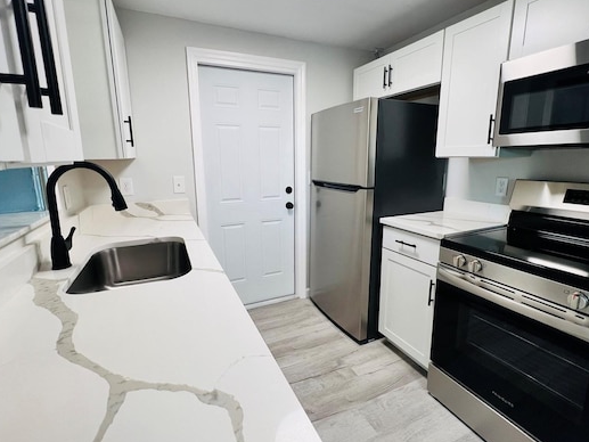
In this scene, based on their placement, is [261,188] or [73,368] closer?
[73,368]

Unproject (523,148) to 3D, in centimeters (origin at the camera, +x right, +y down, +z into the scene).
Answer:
(117, -37, 145)

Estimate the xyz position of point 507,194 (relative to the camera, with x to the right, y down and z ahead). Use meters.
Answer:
(1.31, -0.17, 1.76)

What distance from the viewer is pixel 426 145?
6.63 ft

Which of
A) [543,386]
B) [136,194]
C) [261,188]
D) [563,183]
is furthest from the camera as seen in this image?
[261,188]

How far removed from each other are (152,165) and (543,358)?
2.43 metres

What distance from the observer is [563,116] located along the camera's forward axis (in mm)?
1221

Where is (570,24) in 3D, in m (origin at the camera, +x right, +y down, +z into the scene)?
(1.19, -0.85, 1.21)

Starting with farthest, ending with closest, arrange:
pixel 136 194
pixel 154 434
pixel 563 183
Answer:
pixel 136 194 → pixel 563 183 → pixel 154 434

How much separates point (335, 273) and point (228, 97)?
1.66 meters

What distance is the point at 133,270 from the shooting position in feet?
4.59

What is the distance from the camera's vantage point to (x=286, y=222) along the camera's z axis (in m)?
2.69

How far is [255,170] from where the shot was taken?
8.14 feet

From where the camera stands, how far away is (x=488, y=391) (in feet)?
4.46

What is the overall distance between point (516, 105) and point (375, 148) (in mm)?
734

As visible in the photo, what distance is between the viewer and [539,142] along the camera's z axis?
129 cm

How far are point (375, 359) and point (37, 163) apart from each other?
2.05 m

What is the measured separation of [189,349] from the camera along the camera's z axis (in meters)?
0.60

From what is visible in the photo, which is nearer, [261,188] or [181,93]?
[181,93]

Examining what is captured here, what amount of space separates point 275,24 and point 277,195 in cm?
133

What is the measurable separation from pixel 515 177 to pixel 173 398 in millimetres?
2033

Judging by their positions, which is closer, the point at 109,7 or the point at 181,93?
the point at 109,7

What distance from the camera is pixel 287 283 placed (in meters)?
2.80
